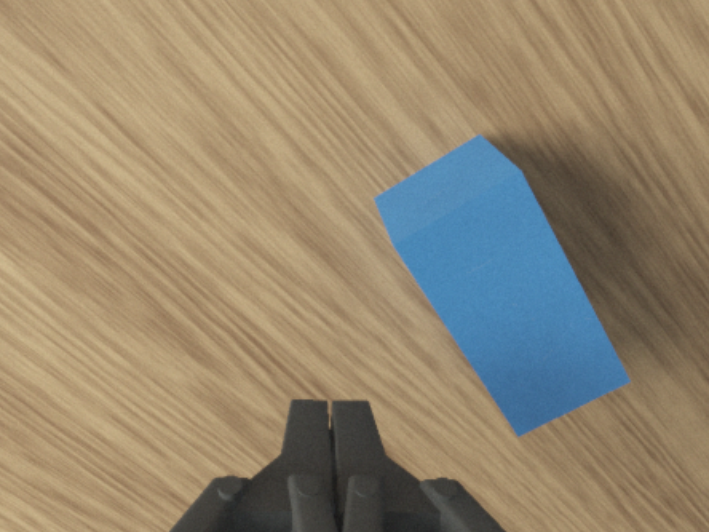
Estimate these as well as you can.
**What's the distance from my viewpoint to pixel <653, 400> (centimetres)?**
22.4 centimetres.

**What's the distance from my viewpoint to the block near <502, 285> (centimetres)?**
15.8 centimetres.

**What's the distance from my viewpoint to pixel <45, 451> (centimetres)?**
20.5 centimetres.

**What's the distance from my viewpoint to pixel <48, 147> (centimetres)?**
15.8 centimetres.

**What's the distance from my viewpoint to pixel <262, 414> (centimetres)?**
20.8 centimetres.

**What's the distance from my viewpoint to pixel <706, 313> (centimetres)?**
20.9 centimetres.

